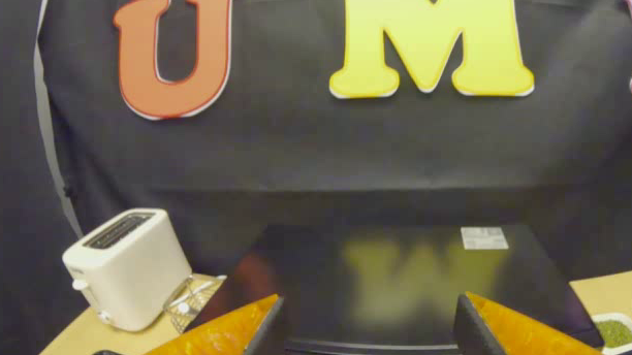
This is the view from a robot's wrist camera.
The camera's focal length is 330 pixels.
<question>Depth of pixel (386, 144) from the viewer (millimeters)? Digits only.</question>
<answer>531</answer>
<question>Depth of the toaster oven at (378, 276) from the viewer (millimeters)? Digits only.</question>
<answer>287</answer>
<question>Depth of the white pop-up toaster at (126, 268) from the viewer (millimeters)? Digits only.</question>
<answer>433</answer>
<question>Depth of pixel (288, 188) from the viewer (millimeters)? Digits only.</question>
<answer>584</answer>
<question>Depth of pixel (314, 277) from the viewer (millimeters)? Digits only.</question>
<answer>297</answer>
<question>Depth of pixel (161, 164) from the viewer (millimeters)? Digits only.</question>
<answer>622</answer>
